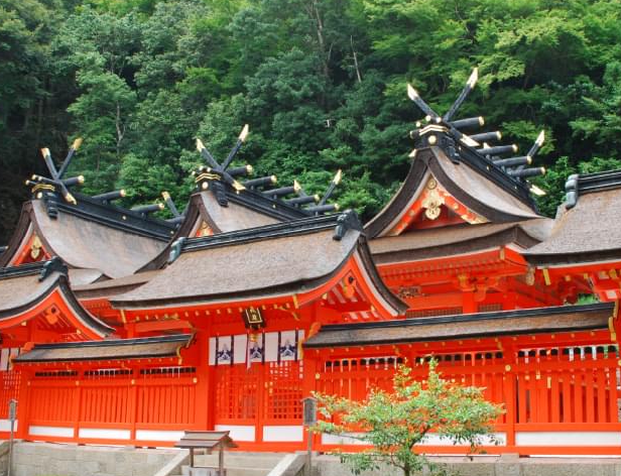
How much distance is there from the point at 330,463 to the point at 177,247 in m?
6.12

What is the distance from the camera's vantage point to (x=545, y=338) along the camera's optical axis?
37.6ft

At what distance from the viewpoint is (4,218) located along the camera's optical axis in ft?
160

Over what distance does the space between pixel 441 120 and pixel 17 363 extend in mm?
12372

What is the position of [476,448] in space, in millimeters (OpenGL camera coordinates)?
(2305, -2921, -11140)

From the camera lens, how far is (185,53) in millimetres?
47637

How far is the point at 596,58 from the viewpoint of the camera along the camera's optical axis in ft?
128

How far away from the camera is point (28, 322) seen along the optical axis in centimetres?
1890

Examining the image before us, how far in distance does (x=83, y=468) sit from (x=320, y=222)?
6.90m

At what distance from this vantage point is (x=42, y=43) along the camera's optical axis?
4911 cm

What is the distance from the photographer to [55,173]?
28.4 m

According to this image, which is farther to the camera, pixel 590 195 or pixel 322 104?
pixel 322 104

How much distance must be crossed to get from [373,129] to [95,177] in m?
15.9

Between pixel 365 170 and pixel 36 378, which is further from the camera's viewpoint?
pixel 365 170

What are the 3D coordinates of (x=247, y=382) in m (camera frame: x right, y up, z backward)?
(-1.14, -2.63, -14.75)

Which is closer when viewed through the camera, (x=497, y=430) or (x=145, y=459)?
(x=497, y=430)

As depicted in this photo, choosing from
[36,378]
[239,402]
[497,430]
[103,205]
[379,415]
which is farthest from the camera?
[103,205]

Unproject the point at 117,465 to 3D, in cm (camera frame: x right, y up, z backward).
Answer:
(-370, -436, -1572)

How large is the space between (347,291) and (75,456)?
6890 millimetres

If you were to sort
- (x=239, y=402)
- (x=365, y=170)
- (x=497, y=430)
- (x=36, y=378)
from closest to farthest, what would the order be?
1. (x=497, y=430)
2. (x=239, y=402)
3. (x=36, y=378)
4. (x=365, y=170)

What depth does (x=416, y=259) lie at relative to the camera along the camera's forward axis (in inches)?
736

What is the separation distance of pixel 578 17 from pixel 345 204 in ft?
47.8

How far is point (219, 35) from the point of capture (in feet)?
157
